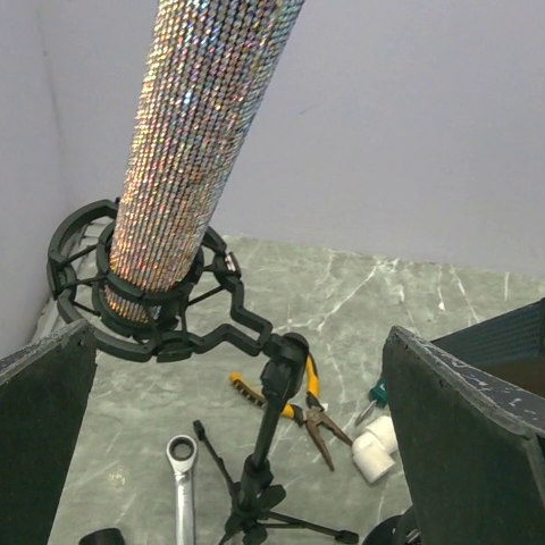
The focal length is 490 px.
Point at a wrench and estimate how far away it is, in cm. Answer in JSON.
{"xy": [181, 447], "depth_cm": 51.5}
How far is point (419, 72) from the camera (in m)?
0.563
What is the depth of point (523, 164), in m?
0.636
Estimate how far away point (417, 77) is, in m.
0.567
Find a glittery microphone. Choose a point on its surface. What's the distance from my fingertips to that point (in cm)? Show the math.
Where the fingertips would meet: at (238, 333), depth ≈ 14.9 cm
Glittery microphone: at (218, 36), depth ≈ 13.3 cm
Ahead = object depth − fingertip depth = 13.3 − 14.9 = -1.6 cm
Right of the fingertips ≈ -0.5 cm
Down from the fingertips ≈ -8.3 cm
Straight-line distance = √(ahead² + right² + down²) = √((-1.6)² + (-0.5)² + (-8.3)²) = 8.5 cm
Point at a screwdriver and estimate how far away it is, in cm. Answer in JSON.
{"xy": [375, 397], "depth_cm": 57.4}
